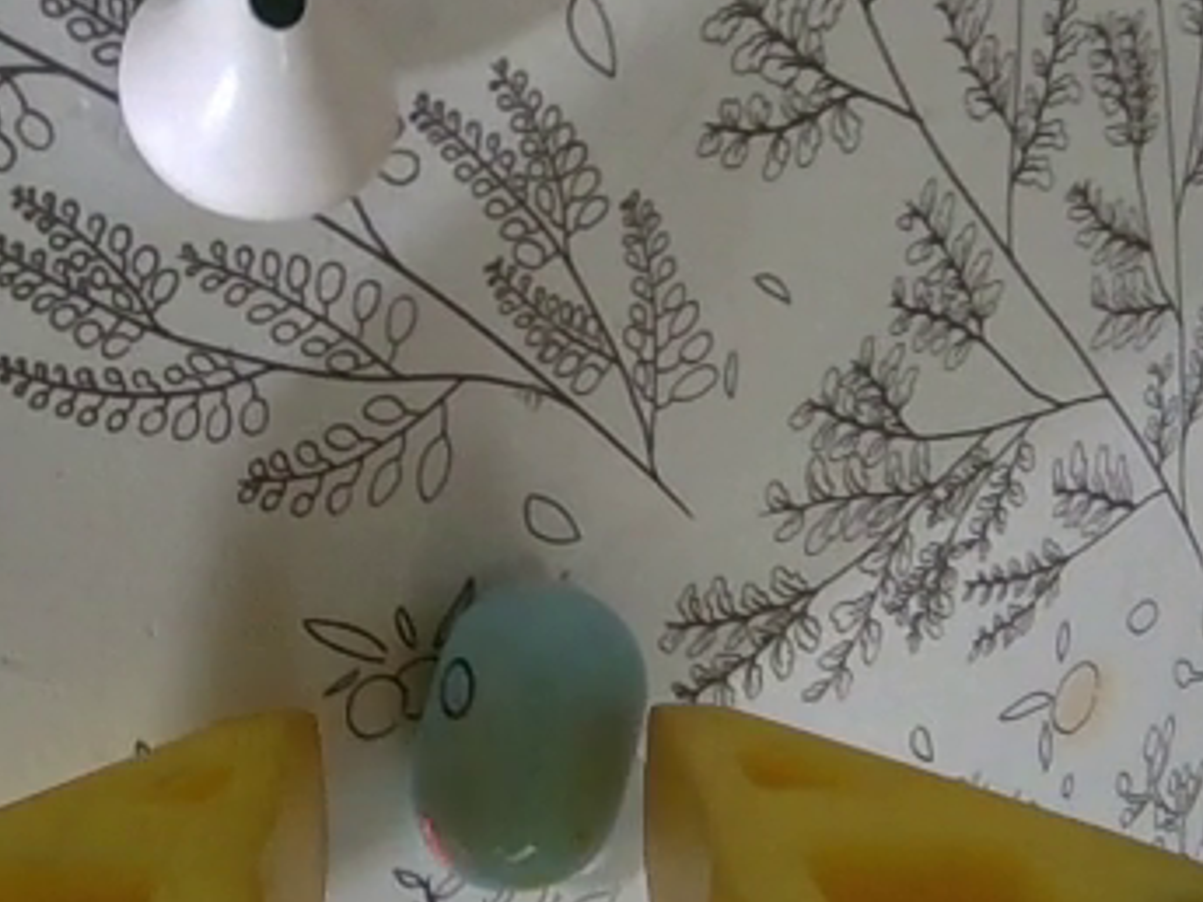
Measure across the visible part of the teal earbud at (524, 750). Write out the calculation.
Actual size ≈ 2.2 cm
Endpoints: (484, 887), (573, 585)
Apparent size = √((573 − 484)² + (887 − 585)²) = 315 px
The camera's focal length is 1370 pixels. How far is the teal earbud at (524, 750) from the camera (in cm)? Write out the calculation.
Depth = focal length × actual size ÷ apparent size = 1370 × 2.2 ÷ 315 = 9.6 cm
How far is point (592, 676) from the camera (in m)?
0.10
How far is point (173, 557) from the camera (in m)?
0.09
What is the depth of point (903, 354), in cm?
12.6
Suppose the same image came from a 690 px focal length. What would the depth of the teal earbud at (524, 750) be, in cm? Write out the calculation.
Depth = focal length × actual size ÷ apparent size = 690 × 2.2 ÷ 315 = 4.8 cm
